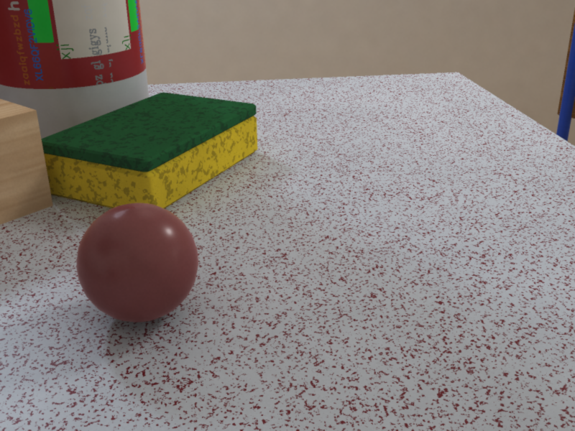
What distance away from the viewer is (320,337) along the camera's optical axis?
217mm

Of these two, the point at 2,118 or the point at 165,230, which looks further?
the point at 2,118

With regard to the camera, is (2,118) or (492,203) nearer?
(2,118)

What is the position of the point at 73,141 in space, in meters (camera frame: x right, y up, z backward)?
(-0.101, 0.035, -0.314)

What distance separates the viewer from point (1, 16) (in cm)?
34.7

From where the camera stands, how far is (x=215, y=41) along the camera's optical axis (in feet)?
8.501

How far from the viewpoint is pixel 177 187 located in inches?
12.38

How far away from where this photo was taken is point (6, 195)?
29.6 cm

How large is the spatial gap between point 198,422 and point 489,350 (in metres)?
0.093

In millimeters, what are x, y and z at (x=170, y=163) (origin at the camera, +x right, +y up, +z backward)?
(-54, 24, -307)

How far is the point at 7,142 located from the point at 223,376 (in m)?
0.159

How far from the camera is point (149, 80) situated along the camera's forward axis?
8.674 feet

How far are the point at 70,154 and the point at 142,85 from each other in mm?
101

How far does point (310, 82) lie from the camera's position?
0.532 meters

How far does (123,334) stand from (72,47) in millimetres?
193

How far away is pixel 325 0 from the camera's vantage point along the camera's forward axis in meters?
2.545

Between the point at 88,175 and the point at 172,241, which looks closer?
the point at 172,241
